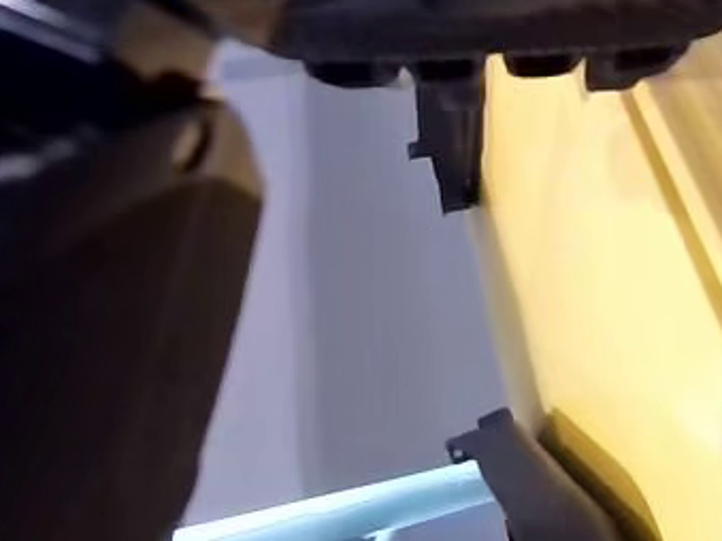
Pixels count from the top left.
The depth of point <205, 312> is 8 cm.
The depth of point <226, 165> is 7 cm.
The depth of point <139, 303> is 6 cm.
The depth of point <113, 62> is 6 cm.
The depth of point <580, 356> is 27 cm.
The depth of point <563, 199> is 26 cm.
